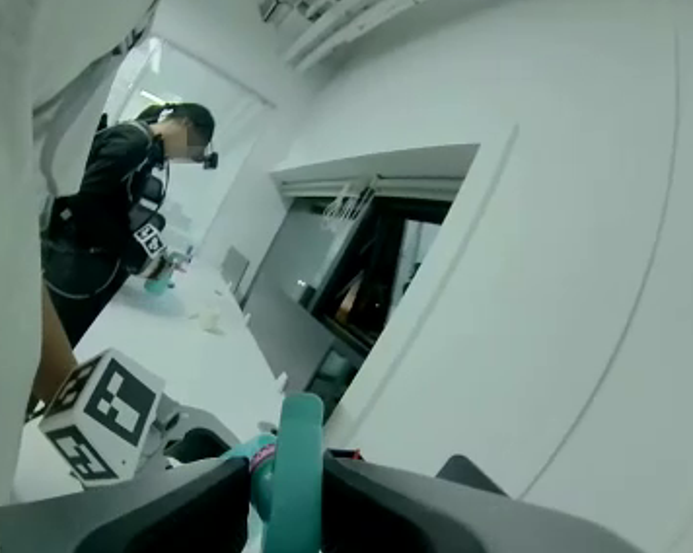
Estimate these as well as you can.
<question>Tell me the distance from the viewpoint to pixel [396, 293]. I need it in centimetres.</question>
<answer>170.0 cm</answer>
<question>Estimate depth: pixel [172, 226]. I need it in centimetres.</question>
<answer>235.9 cm</answer>
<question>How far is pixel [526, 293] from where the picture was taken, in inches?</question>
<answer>25.8 in</answer>
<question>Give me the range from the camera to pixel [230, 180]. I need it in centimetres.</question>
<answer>249.5 cm</answer>
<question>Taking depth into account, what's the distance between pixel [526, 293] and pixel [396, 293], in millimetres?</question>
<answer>1054 mm</answer>
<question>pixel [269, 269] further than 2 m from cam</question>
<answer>yes</answer>
